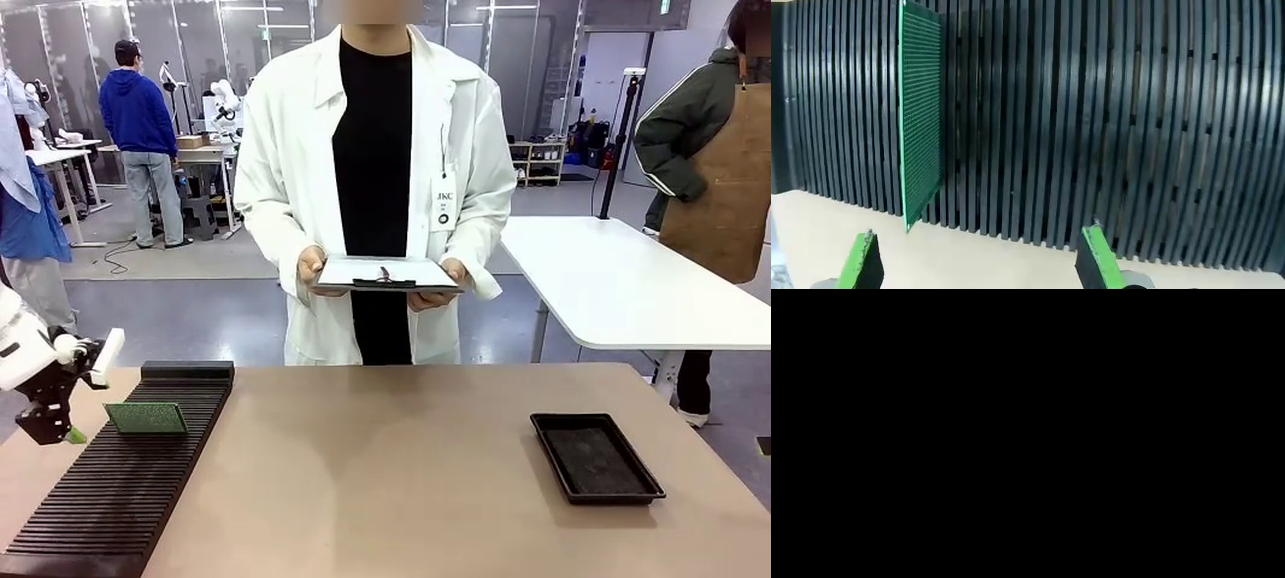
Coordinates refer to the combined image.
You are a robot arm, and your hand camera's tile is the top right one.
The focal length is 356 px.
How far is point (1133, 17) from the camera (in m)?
0.184
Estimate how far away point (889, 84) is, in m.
0.252
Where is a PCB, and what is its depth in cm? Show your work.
Location: (921, 124)
Endpoints: (918, 219), (919, 4)
Apparent size = √((919 − 918)² + (219 − 4)²) = 215 px
Real size ≈ 12.3 cm
Distance = focal length × real size ÷ apparent size = 356 × 12.3 ÷ 215 = 20.4 cm
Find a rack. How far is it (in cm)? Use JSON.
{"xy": [1081, 115], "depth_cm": 21.0}
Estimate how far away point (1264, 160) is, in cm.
16.6
